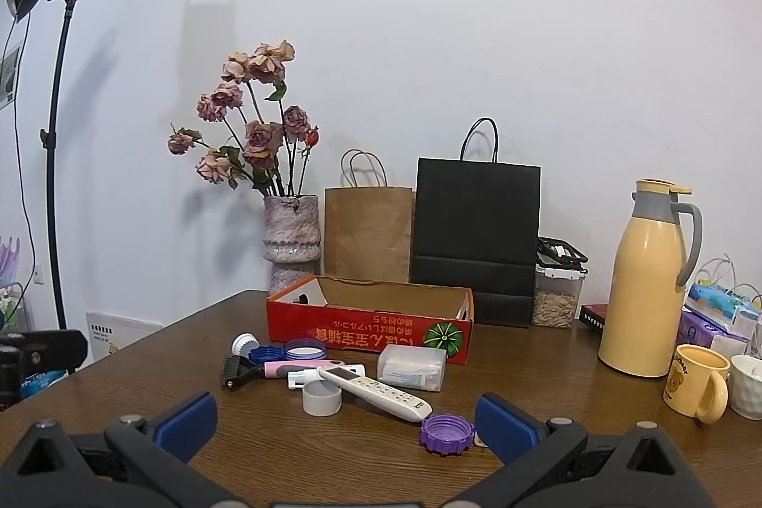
Tell me if the white cap at (321, 396) would slide into a 18 millimetres opening without touching the sides. (yes/no) no
Can you measure the white cap at (321, 396) to the orange-edged cardboard box at (356, 315)? Estimated: 197 millimetres.
In this picture, how far from the camera is the orange-edged cardboard box at (356, 315)? About 608 millimetres.
